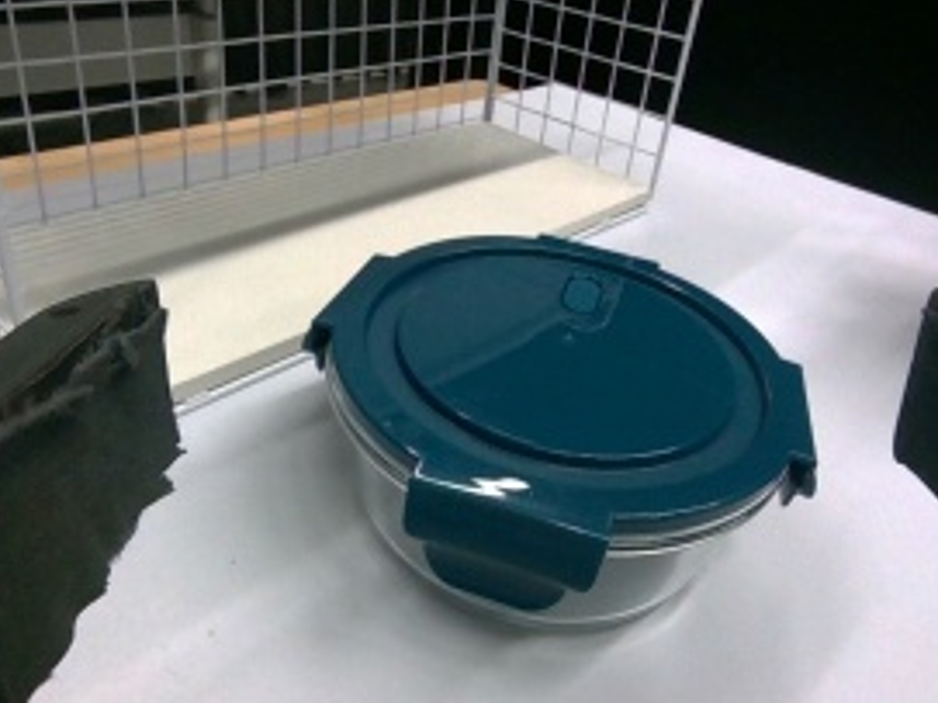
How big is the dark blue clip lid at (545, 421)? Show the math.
Physical span ≈ 14.3 cm
Edge pixels: (360, 493), (764, 338)
Span in the image = √((764 − 360)² + (493 − 338)²) = 433 px
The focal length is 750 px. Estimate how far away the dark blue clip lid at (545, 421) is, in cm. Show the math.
Depth = focal length × physical span ÷ span in the image = 750 × 14.3 ÷ 433 = 24.8 cm
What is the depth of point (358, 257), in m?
0.39
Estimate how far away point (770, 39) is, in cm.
77.0
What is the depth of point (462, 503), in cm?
18.5
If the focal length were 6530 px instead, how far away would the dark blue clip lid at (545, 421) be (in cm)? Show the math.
Depth = focal length × physical span ÷ span in the image = 6530 × 14.3 ÷ 433 = 215.7 cm
